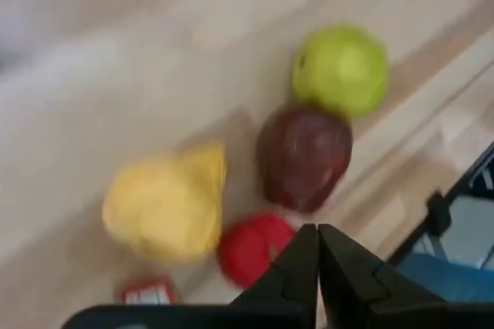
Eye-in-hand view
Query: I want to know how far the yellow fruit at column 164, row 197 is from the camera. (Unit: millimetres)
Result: 176mm
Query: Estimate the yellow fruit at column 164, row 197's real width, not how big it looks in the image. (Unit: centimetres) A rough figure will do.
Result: 7cm
